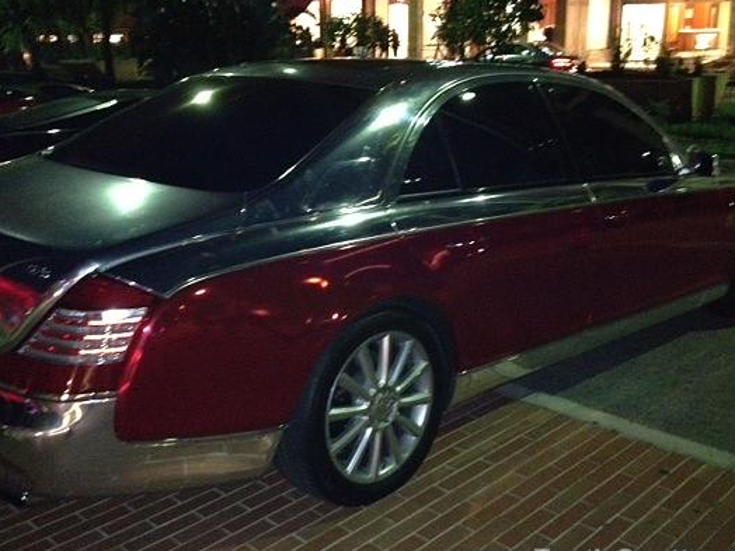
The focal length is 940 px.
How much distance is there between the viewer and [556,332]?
4467 mm

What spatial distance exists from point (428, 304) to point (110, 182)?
4.37ft

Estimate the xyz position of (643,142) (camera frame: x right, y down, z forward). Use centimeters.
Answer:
(147, -71, 503)

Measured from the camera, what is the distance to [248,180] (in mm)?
3445

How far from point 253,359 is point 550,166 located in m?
1.91

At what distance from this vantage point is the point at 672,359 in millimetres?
5356

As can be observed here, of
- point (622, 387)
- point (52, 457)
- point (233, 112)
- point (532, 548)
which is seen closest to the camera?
point (52, 457)

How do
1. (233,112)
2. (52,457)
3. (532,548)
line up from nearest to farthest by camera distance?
(52,457), (532,548), (233,112)

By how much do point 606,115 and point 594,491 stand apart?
1.99 m

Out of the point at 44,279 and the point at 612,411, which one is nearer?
the point at 44,279

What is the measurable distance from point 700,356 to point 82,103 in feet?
18.0

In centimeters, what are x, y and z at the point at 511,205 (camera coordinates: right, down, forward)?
(62, -30, 408)

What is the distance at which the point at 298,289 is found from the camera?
128 inches

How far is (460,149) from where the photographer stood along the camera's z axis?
3.99m

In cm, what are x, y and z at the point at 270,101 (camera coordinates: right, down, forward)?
(-42, -75, 402)

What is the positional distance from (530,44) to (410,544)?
2235 cm

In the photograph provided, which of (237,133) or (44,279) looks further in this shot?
(237,133)

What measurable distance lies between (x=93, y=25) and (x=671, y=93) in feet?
34.0

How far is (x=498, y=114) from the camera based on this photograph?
13.8ft

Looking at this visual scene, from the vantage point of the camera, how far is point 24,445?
112 inches

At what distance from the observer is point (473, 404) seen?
15.4ft

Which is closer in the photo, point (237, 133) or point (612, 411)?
point (237, 133)

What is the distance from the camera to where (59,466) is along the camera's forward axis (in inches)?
113
